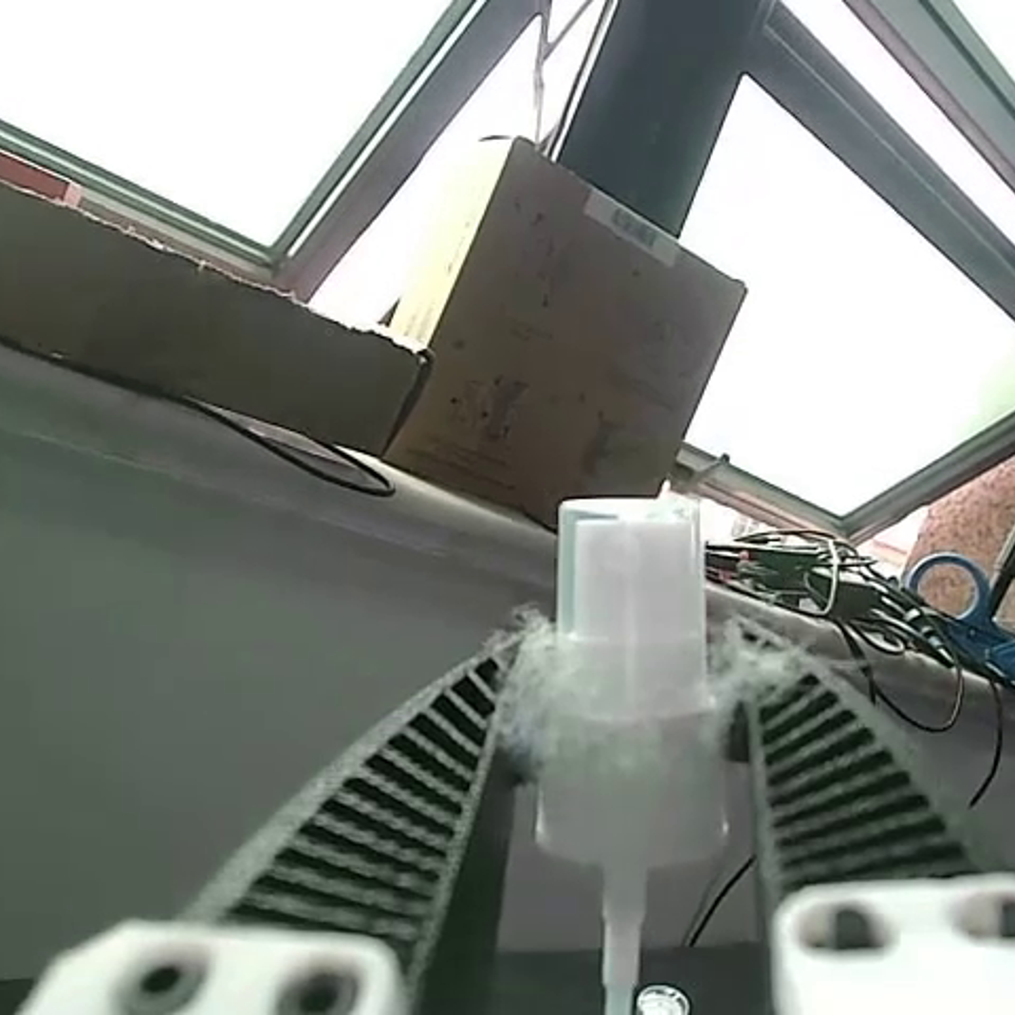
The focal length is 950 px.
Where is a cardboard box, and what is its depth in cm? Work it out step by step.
Position in the image: (574, 326)
Edge pixels: (411, 281), (696, 405)
Span in pixels = √((696 − 411)² + (405 − 281)²) = 311 px
Real span ≈ 19.4 cm
Depth = focal length × real span / span in pixels = 950 × 19.4 / 311 = 59.3 cm
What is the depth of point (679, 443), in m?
0.623
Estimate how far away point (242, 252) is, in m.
0.860
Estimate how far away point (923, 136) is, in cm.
107.1
